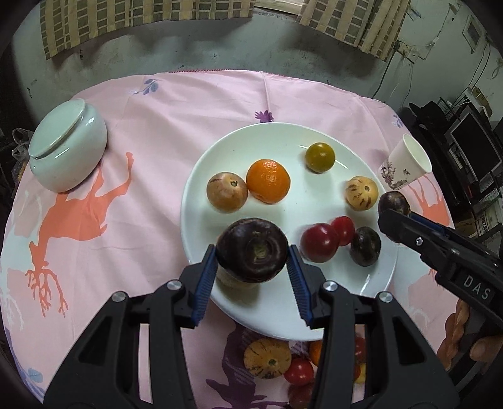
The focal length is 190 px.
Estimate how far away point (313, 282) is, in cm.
8.2
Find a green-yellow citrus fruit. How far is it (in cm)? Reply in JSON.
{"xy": [320, 157], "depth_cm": 22.5}
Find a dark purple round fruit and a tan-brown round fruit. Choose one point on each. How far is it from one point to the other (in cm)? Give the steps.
Dark purple round fruit: pixel (252, 254), depth ~ 10.8 cm
Tan-brown round fruit: pixel (227, 192), depth ~ 17.9 cm
Gap in the image plane ~ 4.5 cm
Depth gap = 17.9 - 10.8 = 7.1 cm
Straight-line distance = sqrt(gap in the image plane**2 + depth gap**2) = sqrt(4.5**2 + 7.1**2) = 8.4 cm
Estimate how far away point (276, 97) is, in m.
0.310
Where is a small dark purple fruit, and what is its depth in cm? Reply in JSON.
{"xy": [365, 250], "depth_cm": 17.8}
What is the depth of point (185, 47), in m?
0.573
